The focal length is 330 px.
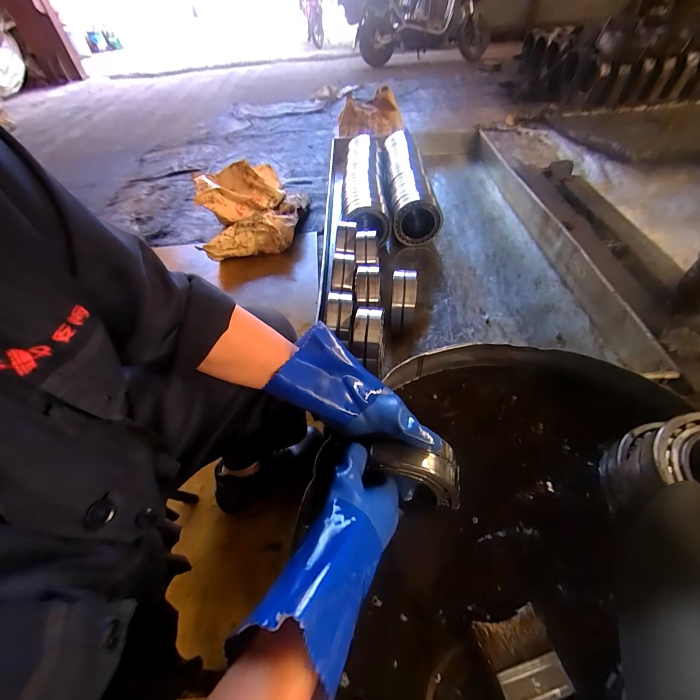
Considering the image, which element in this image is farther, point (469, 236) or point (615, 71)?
point (615, 71)

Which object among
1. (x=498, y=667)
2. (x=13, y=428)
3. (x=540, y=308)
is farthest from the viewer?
(x=540, y=308)

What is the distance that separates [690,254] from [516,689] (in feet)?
4.769

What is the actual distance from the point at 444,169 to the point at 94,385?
168.3 cm

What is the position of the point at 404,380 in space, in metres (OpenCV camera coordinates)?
(0.091, 0.050, 0.541)

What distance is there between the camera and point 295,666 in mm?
215

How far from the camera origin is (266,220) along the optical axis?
130.4 cm

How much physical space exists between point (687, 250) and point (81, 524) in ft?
5.589

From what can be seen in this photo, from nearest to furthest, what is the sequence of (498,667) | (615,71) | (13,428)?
(13,428), (498,667), (615,71)

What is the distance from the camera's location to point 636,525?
0.392 m

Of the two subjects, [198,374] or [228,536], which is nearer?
[198,374]

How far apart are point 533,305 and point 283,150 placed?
6.399 feet

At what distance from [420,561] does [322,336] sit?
29.5 cm

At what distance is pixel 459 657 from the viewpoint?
13.19 inches

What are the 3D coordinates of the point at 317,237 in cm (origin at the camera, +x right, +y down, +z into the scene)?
(-14.3, -48.8, 142.2)

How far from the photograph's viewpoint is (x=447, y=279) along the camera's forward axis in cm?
101.0

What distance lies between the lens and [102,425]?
0.876 ft

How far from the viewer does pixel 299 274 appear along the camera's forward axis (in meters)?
1.300

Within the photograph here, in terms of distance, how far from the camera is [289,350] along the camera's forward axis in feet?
1.287

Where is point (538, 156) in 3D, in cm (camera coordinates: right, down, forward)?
(98.2, -100.9, 170.6)

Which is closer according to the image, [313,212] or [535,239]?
[535,239]

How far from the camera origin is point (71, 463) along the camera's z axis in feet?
0.729

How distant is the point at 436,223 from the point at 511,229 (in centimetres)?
26.9
